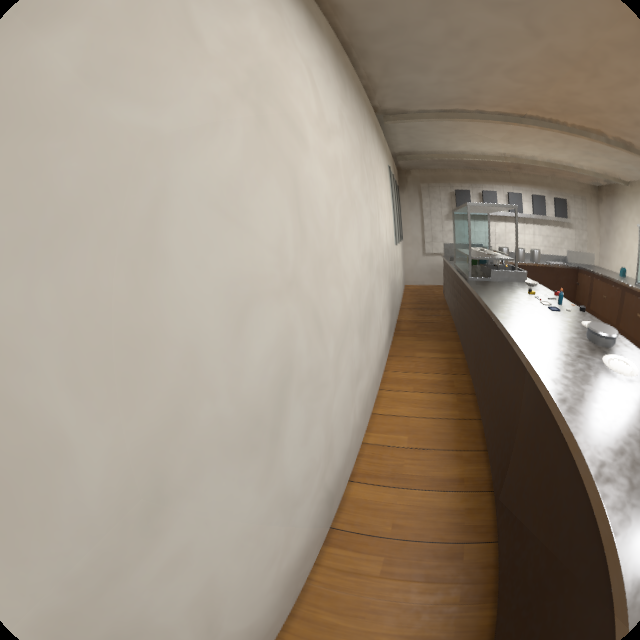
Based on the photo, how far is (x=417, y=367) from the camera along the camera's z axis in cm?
291.0

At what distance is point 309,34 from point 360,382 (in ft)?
6.938

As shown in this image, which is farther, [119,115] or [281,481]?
[281,481]

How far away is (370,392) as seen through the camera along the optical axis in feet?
7.027

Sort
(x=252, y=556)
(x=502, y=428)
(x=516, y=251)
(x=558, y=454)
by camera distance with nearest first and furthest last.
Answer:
(x=252, y=556)
(x=558, y=454)
(x=502, y=428)
(x=516, y=251)

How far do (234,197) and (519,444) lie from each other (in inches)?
64.41

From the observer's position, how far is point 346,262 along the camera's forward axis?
1.333 metres

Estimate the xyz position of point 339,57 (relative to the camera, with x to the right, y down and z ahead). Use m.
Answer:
(0.142, -1.907, 1.245)

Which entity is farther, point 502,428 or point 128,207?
point 502,428

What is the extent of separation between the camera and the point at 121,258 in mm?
285

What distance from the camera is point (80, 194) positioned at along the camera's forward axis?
0.207 m

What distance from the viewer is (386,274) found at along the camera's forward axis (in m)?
2.967

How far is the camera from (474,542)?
0.924 m

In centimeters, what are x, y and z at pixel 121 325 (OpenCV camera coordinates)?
(-27.1, 0.8, 29.2)

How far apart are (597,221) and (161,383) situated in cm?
962.7

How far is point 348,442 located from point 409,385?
1.327m

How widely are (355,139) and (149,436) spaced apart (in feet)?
6.552

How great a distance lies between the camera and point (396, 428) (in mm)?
2016

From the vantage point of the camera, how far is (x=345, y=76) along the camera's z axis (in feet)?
4.517

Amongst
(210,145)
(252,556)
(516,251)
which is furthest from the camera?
(516,251)

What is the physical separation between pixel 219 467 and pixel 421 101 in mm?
3765

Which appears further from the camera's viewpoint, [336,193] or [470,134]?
[470,134]

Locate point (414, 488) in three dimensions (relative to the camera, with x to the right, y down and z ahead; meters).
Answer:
(0.619, 1.104, 1.416)
